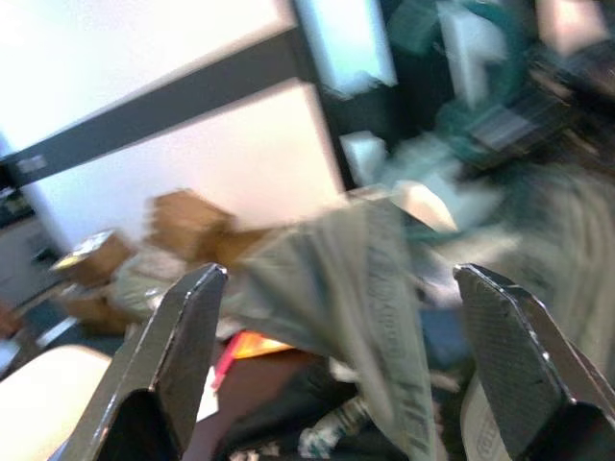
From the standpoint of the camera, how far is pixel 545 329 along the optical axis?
77 mm

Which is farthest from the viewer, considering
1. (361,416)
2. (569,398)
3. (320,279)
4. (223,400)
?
(223,400)

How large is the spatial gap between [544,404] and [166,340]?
0.070 metres

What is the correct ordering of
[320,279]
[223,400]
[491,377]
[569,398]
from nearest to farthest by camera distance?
[569,398]
[491,377]
[320,279]
[223,400]

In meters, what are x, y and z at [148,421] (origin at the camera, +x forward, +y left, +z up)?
(0.068, 0.028, -0.034)

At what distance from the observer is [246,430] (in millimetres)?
389

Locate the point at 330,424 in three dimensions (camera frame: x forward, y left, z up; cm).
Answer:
(38.3, -2.0, -19.2)

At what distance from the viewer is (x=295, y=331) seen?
24.5 cm

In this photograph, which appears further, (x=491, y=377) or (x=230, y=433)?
(x=230, y=433)

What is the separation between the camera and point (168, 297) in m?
0.085

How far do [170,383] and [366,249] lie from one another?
16.0cm

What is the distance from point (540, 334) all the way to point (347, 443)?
0.341 meters

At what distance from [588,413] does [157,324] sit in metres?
0.078

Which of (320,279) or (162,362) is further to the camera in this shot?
(320,279)

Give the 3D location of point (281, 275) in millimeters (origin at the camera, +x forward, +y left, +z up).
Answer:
(238, 18, -27)

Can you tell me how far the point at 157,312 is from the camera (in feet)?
0.263

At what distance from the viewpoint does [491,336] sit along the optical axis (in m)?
0.091

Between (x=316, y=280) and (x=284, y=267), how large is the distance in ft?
0.069

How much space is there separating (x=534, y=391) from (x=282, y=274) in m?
0.174

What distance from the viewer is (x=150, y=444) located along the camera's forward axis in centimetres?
7.0

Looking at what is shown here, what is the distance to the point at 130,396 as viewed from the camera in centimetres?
6.4

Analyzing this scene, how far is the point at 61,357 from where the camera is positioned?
0.746 meters

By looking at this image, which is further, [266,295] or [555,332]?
[266,295]
